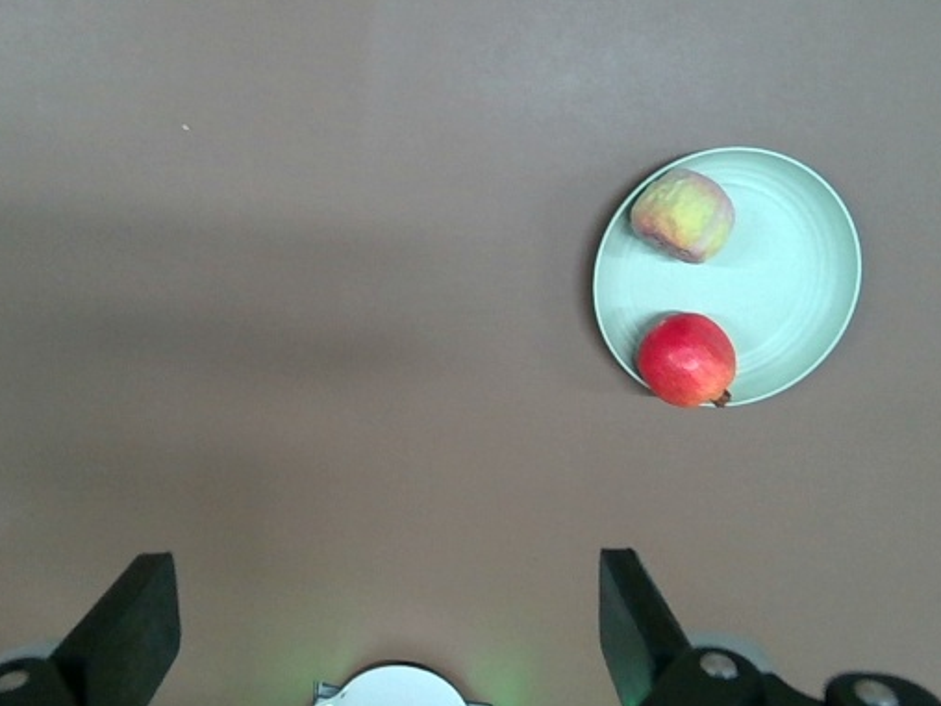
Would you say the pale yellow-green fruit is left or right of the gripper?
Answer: right
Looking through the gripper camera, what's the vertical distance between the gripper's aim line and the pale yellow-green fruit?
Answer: up by 0.081 meters
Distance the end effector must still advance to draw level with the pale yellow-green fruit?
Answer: 0.385 meters
